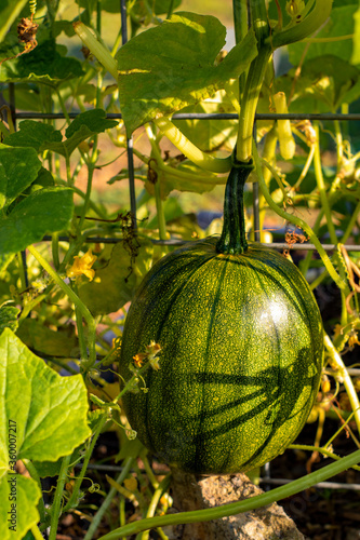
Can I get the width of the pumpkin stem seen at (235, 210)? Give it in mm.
Around 21 millimetres.

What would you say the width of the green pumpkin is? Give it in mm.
Around 204 millimetres.

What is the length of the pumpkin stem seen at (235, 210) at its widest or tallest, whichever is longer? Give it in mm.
Around 108 millimetres.

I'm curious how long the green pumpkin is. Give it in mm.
Around 317 millimetres.

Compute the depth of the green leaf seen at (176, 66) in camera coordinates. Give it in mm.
Around 802 millimetres.

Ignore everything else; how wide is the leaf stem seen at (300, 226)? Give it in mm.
Around 9 millimetres.

